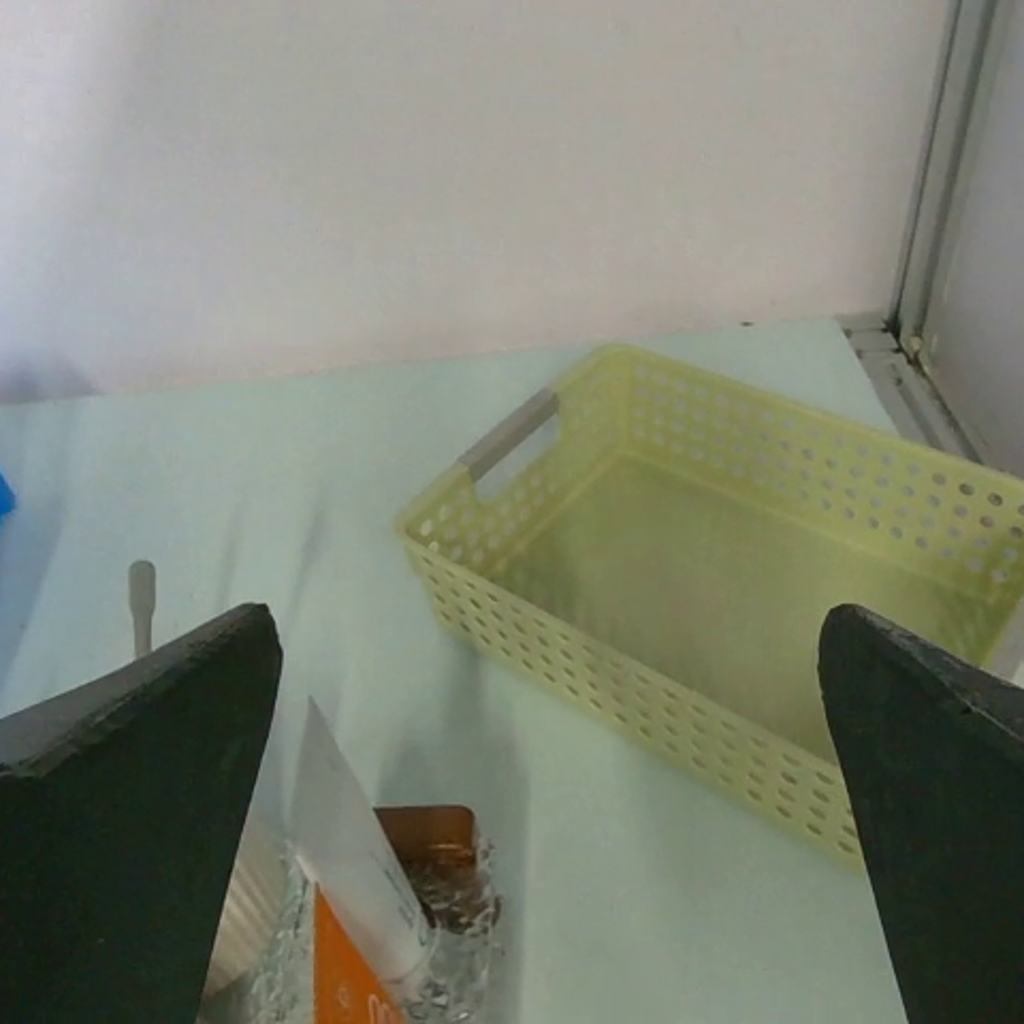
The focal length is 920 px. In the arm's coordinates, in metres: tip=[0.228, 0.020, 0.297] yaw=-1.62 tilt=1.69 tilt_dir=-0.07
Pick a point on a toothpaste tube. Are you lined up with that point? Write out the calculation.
Toothpaste tube: at (359, 854)
Going straight down, the gripper lands: below the image
Error right in the image ≈ -0.076 m
Error up in the image ≈ 0.038 m
Image right, in the arm's axes = (cos(yaw), sin(yaw)) = (cos(-1.62), sin(-1.62)) = (-0.049, -0.999)
Image up, in the arm's axes = (-sin(yaw), cos(yaw)) = (0.999, -0.049)
Move = error right × image right + error up × image up = -0.076 × (-0.049, -0.999) + 0.038 × (0.999, -0.049) = (0.042, 0.074) m
Goal = tip + move = (0.228, 0.020) + (0.042, 0.074) = (0.270, 0.094) m
Length of the move = √(0.042² + 0.074²) = 0.085 m
Lined up (within 0.02 m)? 0.085 ≥ 0.02, so no
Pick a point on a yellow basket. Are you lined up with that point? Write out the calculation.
Yellow basket: at (641, 673)
Going straight down, the gripper lands: below the image
Error right in the image ≈ 0.017 m
Error up in the image ≈ 0.148 m
Image right, in the arm's axes = (cos(yaw), sin(yaw)) = (cos(-1.62), sin(-1.62)) = (-0.049, -0.999)
Image up, in the arm's axes = (-sin(yaw), cos(yaw)) = (0.999, -0.049)
Move = error right × image right + error up × image up = 0.017 × (-0.049, -0.999) + 0.148 × (0.999, -0.049) = (0.147, -0.024) m
Goal = tip + move = (0.228, 0.020) + (0.147, -0.024) = (0.375, -0.004) m
Length of the move = √(0.147² + (-0.024)²) = 0.149 m
Lined up (within 0.02 m)? 0.149 ≥ 0.02, so no
